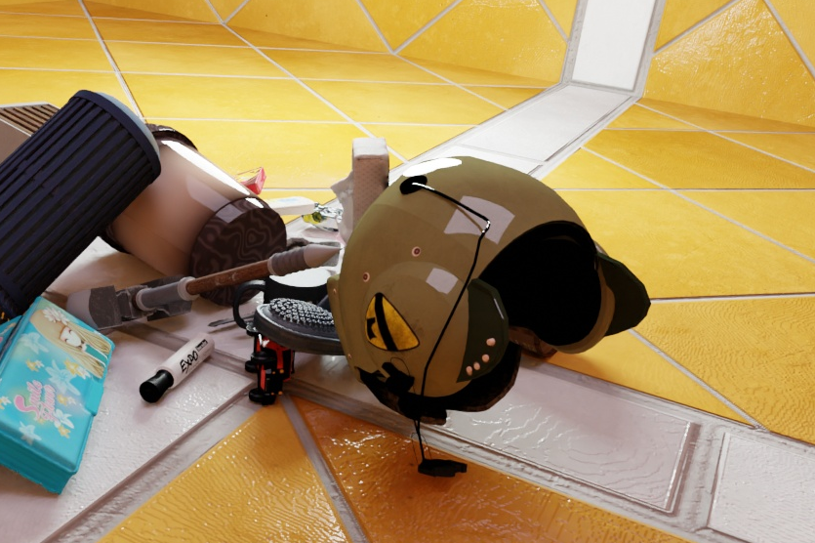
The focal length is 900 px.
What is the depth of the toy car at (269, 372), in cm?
89.5
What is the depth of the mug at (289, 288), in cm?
98.3
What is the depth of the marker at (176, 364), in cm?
89.2
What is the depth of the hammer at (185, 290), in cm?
86.8
